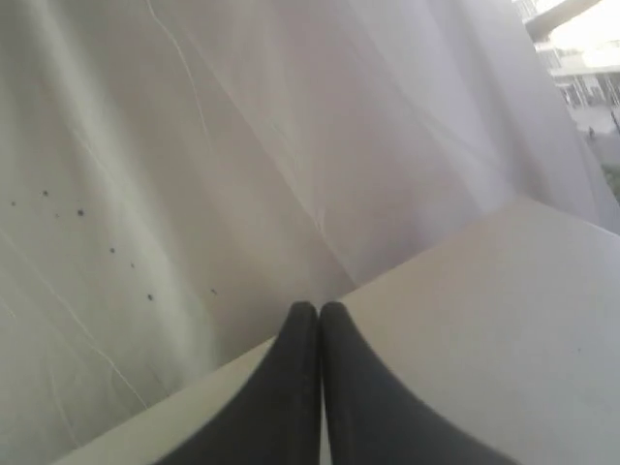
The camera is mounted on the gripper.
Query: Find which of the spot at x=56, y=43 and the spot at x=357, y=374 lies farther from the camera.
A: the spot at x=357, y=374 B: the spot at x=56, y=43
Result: B
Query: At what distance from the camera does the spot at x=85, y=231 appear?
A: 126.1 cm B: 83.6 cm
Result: B
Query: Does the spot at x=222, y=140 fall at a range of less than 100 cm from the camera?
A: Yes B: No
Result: A
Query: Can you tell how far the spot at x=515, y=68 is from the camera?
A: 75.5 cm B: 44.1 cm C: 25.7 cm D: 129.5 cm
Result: A
